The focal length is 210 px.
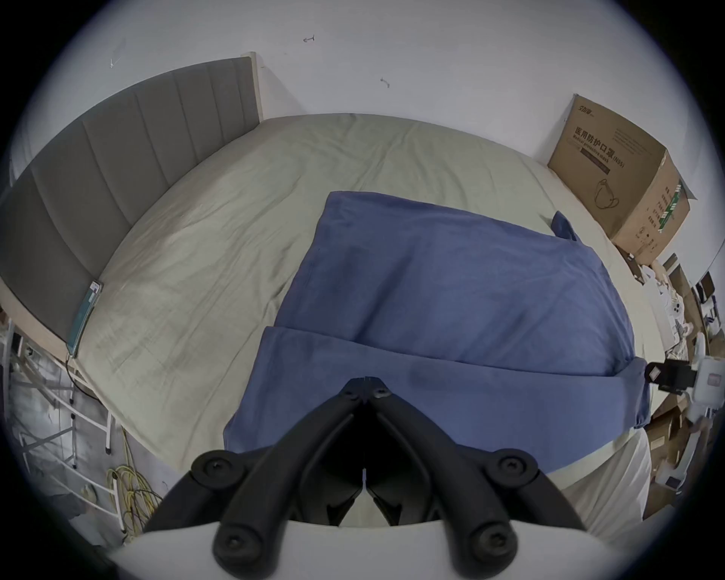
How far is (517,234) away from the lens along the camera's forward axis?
0.304m

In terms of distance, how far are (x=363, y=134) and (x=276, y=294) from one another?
1.903ft

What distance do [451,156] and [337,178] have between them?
0.354 metres

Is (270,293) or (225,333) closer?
(225,333)

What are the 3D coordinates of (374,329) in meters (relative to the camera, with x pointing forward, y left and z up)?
(0.203, -0.011, -0.037)

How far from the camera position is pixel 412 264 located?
0.253 m

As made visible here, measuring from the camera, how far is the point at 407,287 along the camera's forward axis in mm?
234

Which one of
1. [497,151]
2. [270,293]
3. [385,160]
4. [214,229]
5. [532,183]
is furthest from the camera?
[497,151]

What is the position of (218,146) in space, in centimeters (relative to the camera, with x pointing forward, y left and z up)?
(53.9, 51.5, 51.6)

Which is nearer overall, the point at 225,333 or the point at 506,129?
the point at 225,333

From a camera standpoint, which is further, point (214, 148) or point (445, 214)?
point (214, 148)

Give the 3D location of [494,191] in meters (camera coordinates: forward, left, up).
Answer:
(0.396, -0.298, 0.226)

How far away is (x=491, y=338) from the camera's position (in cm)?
20.2

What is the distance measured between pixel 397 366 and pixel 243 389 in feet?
0.463

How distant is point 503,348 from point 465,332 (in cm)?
4.9

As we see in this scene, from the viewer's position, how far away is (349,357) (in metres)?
0.182

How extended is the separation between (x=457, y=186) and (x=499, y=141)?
30.67 inches

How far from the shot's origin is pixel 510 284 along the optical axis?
0.809 ft

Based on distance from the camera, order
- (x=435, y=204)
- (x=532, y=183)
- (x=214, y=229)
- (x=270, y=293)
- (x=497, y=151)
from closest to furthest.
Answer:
1. (x=270, y=293)
2. (x=214, y=229)
3. (x=435, y=204)
4. (x=532, y=183)
5. (x=497, y=151)

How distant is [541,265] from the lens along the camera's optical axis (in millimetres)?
274

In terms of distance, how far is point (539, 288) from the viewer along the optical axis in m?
0.247

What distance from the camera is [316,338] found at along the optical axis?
192mm

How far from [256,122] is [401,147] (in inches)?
28.76
